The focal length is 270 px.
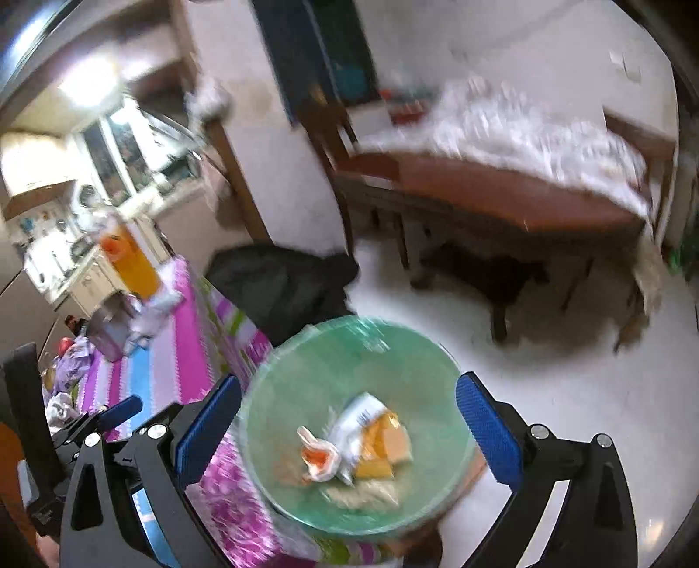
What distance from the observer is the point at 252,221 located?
1456 mm

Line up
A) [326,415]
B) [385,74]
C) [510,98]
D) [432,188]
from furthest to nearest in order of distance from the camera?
[385,74] → [510,98] → [432,188] → [326,415]

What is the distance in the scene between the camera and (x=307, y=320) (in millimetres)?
1319

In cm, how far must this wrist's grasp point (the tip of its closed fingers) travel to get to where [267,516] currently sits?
18.8

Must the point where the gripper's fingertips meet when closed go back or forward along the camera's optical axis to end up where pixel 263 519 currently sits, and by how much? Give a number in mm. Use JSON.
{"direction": "forward", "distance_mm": 46}

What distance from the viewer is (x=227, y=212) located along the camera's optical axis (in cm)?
150.4

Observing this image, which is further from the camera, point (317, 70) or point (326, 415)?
point (317, 70)

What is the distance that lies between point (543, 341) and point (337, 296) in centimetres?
105.1

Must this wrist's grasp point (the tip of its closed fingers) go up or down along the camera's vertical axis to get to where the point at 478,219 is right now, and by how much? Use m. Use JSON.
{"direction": "up", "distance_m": 0.184}

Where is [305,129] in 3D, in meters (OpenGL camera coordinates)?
(-0.242, 0.936, -1.259)

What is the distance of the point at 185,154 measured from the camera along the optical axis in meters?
1.625

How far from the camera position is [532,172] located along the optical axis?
0.483m

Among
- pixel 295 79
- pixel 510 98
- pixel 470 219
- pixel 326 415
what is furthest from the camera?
pixel 295 79

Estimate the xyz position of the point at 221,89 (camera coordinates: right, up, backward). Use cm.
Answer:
(-62.0, 101.6, -89.3)

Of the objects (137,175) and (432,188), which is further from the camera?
(137,175)

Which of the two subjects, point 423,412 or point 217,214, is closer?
point 423,412

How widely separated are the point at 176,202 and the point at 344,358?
1532 millimetres

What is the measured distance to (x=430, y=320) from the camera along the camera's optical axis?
1208mm

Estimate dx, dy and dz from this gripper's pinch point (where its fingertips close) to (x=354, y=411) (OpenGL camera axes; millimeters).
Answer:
(6, -115, -209)

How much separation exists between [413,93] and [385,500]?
6.137 feet

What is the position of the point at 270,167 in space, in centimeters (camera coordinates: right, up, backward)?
(-43.1, 71.6, -130.5)

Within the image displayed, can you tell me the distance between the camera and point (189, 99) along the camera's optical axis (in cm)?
93.4

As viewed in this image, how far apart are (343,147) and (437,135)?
0.851 meters

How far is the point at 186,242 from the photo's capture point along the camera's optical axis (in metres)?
1.432

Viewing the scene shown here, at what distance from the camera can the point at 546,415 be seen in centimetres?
71.7

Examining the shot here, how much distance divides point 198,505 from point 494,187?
28.06 inches

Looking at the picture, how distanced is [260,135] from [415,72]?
1126 millimetres
